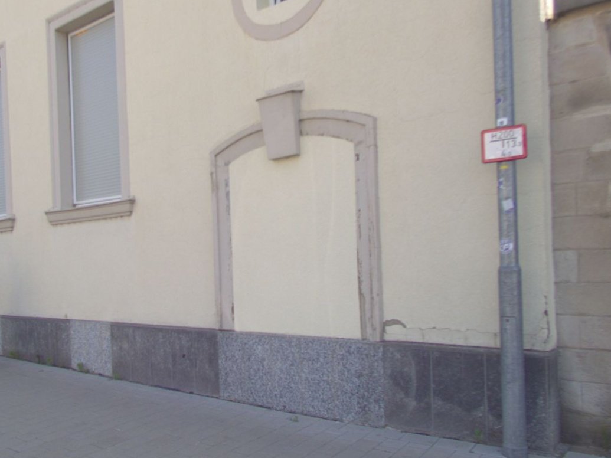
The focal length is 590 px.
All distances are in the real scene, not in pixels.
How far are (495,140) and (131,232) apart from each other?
371 centimetres

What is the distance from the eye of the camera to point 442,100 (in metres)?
4.34

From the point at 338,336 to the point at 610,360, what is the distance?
70.4 inches

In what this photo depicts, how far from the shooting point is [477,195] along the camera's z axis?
13.7 feet

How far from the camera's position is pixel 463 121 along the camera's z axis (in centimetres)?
425

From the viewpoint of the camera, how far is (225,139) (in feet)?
17.4

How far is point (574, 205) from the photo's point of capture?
13.4 ft

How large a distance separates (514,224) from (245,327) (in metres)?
2.39

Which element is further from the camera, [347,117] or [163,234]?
[163,234]

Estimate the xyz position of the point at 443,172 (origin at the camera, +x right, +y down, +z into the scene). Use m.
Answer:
(0.93, -0.37, 4.31)

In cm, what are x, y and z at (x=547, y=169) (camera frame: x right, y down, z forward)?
(148, -35, 399)

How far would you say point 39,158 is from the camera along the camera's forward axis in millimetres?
7054

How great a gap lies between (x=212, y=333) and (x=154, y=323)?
817 millimetres

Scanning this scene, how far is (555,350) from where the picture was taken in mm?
3917

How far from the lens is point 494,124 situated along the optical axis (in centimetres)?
391

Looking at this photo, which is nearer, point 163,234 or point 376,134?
point 376,134

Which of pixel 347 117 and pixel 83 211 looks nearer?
pixel 347 117

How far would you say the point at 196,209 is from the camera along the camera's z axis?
554 centimetres

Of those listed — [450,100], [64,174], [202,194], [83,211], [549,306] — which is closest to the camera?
[549,306]

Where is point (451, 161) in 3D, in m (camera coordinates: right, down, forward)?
(0.98, -0.44, 4.30)

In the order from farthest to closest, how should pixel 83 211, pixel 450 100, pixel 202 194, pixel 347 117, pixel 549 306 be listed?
pixel 83 211
pixel 202 194
pixel 347 117
pixel 450 100
pixel 549 306

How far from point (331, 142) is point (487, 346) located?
185cm

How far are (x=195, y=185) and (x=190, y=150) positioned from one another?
33 cm
